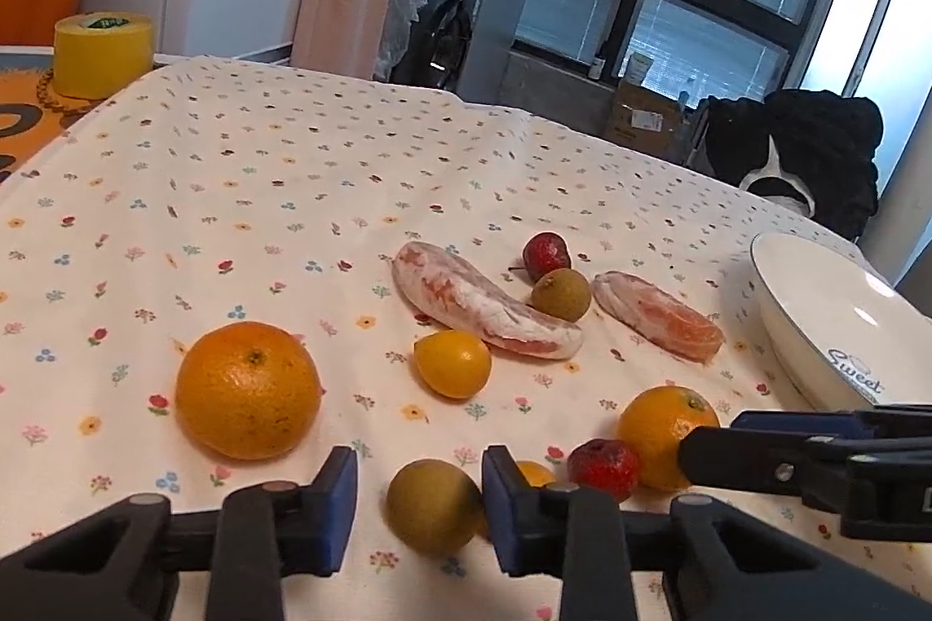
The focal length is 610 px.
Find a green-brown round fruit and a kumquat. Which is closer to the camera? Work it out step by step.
Green-brown round fruit: pixel (434, 504), depth ~ 15.9 cm
Kumquat: pixel (452, 364), depth ~ 21.2 cm
Depths: 15.9 < 21.2
Answer: green-brown round fruit
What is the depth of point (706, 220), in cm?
44.8
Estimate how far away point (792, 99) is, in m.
1.115
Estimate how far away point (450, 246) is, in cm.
30.9
